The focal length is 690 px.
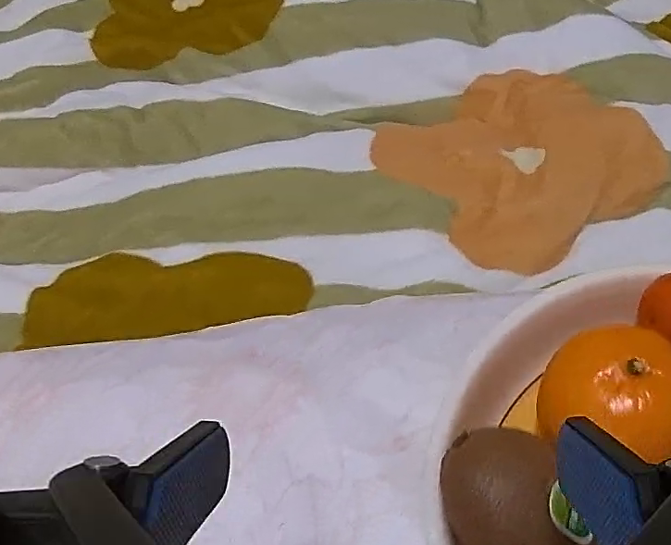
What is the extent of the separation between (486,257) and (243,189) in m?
0.223

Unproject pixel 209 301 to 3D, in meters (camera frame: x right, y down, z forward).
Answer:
(-0.101, 0.023, 0.549)

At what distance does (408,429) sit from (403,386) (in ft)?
0.067

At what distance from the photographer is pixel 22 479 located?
0.263 metres

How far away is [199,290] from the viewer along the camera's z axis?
0.559 meters

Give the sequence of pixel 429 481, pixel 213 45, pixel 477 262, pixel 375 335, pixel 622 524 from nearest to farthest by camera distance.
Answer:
pixel 622 524 → pixel 429 481 → pixel 375 335 → pixel 477 262 → pixel 213 45

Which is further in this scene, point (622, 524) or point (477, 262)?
point (477, 262)

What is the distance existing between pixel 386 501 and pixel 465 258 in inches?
13.44

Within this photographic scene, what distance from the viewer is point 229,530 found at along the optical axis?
0.803 feet

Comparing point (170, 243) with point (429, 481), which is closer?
point (429, 481)

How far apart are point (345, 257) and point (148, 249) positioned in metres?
0.178

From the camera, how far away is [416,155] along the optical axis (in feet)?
2.073

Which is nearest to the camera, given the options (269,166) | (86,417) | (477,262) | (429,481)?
(429,481)

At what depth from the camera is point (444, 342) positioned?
0.971 ft

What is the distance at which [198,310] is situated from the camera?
21.47 inches

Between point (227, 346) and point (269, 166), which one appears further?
point (269, 166)

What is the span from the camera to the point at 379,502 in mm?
247

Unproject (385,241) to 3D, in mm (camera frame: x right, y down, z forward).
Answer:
(41, -25, 571)

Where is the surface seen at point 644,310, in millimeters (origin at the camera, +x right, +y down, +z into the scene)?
(115, 14, 240)

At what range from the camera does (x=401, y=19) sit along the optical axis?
71.5 centimetres

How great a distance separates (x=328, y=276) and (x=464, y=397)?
321 millimetres

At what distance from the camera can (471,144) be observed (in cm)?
63.8

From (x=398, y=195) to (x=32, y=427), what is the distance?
1.291 ft
